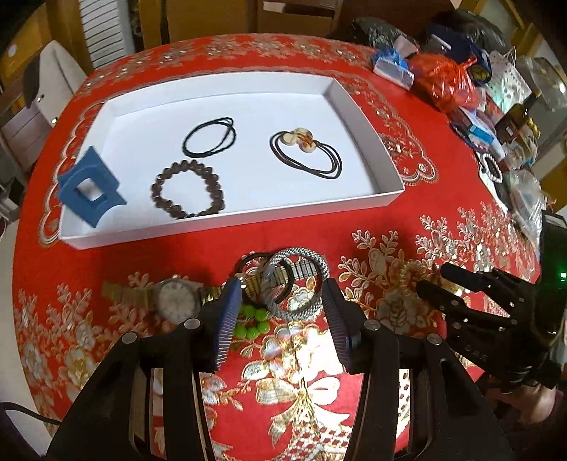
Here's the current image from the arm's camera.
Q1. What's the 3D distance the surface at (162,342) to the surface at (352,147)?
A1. 265 millimetres

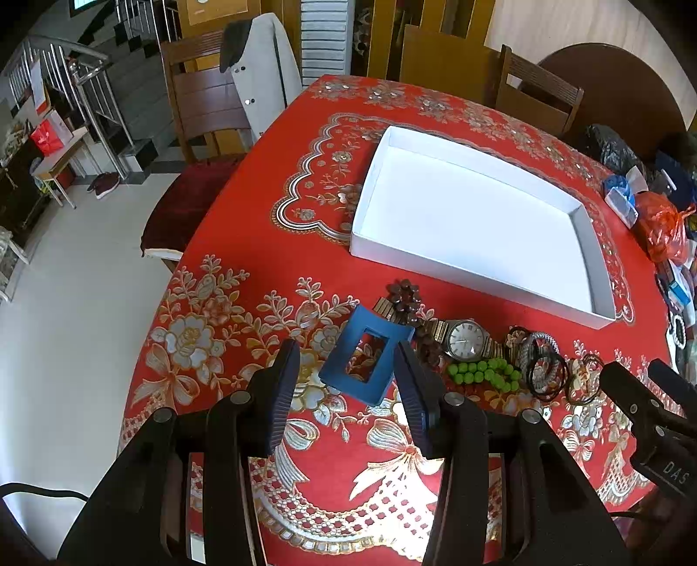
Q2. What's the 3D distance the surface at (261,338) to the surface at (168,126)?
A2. 2361 millimetres

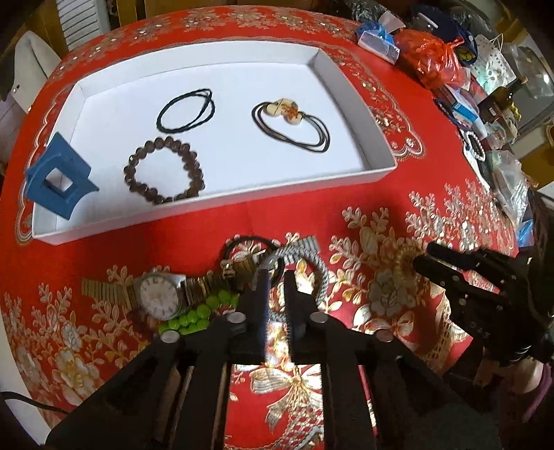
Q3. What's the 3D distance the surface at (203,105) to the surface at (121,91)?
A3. 126 millimetres

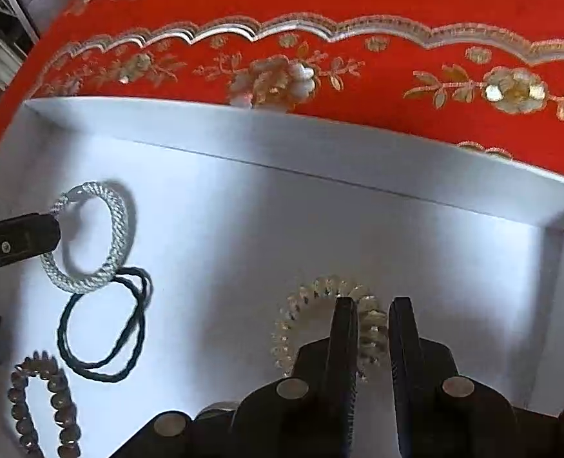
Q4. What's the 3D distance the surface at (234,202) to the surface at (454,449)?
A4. 133 millimetres

